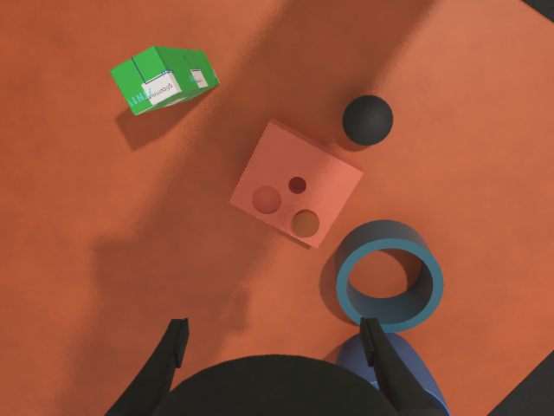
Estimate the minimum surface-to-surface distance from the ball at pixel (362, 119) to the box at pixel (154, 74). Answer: 11 cm
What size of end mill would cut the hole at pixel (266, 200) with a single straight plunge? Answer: 3 cm
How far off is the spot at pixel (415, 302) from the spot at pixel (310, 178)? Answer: 16 cm
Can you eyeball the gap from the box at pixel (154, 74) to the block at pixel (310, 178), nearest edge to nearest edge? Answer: 6 cm
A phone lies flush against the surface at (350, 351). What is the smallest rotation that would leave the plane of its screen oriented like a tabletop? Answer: 79°
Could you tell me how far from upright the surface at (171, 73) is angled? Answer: 1°
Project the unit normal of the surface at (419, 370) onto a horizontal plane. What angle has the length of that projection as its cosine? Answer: 6°
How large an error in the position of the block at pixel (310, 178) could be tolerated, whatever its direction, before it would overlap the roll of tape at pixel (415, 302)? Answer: 2 cm
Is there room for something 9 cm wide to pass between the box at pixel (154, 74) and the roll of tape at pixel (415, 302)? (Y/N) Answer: Y
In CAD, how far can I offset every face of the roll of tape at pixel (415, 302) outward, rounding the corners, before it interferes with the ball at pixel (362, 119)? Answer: 8 cm
